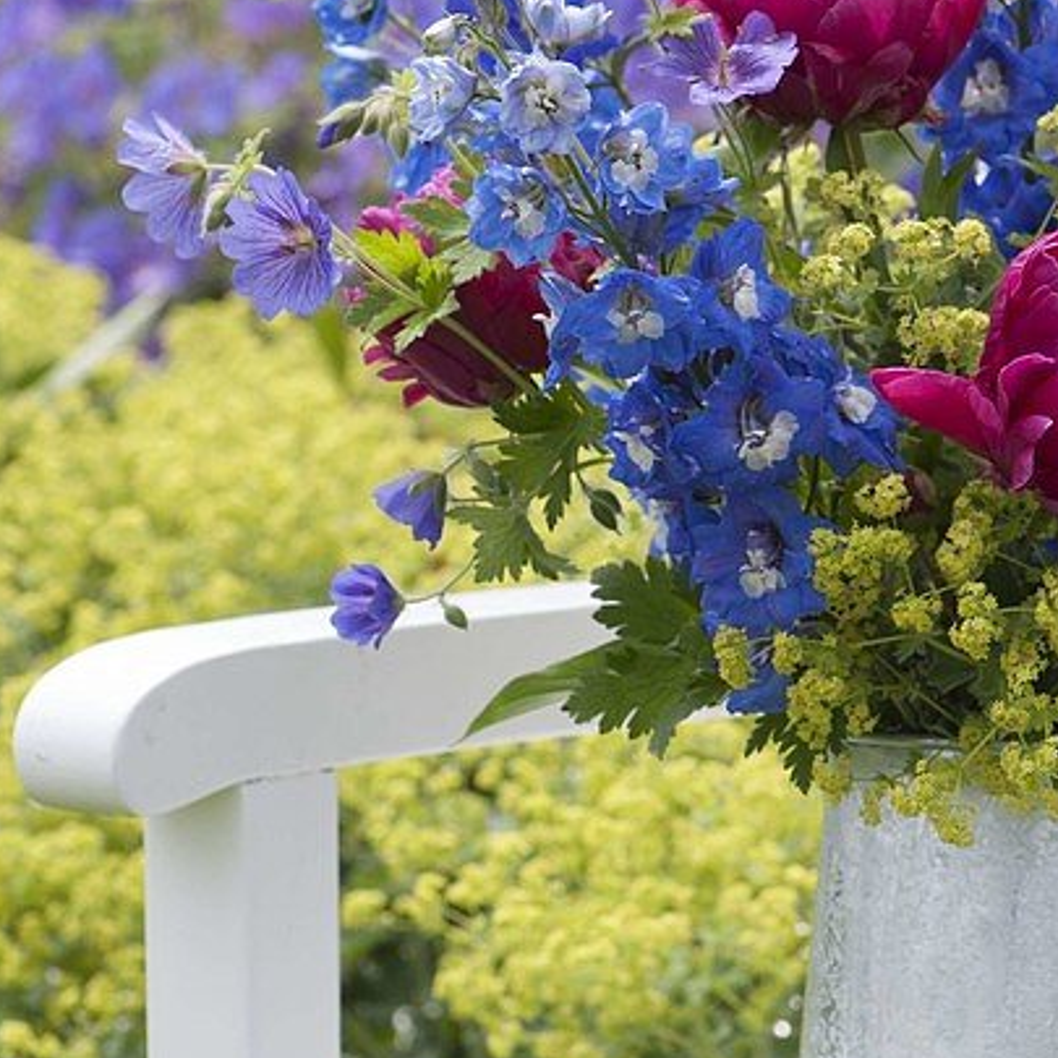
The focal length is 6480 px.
Please give distance of the flower bouquet at <949, 333> from the bench armrest at <283, 701>. (Unit: m) Number only.
0.30
Tell me the distance from the viewpoint to the flower bouquet at <949, 333>. (Unit: m) Number only.
1.68
